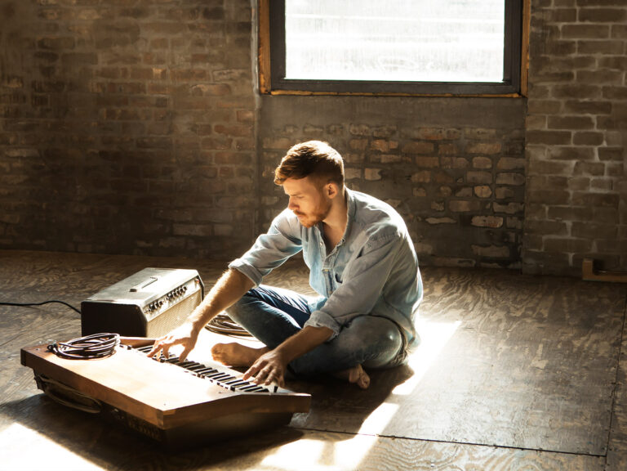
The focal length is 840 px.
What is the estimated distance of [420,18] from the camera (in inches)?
200

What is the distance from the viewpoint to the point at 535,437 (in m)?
2.68

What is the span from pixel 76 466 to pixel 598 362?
2.10m

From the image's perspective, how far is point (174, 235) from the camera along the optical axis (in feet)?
18.2

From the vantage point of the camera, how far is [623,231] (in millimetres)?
4866

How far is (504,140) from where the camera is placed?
509 centimetres

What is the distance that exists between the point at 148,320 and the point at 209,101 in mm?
2253

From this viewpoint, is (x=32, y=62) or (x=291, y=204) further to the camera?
(x=32, y=62)

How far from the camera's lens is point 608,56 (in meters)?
4.74

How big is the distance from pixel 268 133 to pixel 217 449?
10.2ft

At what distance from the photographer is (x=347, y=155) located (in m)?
5.30

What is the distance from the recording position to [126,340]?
3087 millimetres

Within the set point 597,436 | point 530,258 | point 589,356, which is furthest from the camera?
point 530,258

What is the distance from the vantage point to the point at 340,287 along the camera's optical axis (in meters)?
2.97

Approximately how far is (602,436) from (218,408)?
1222 millimetres

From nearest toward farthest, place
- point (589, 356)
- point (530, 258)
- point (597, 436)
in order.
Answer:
1. point (597, 436)
2. point (589, 356)
3. point (530, 258)

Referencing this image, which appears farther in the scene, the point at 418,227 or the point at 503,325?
the point at 418,227

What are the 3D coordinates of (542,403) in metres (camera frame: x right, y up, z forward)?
(0.81, -0.59, 2.98)

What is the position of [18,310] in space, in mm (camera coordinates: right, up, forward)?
(-1487, -376, 4243)

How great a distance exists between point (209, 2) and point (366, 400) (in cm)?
312

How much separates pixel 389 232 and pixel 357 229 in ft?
0.44

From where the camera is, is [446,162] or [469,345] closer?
[469,345]

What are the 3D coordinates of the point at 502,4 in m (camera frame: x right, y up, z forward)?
(1.11, 1.35, 4.97)
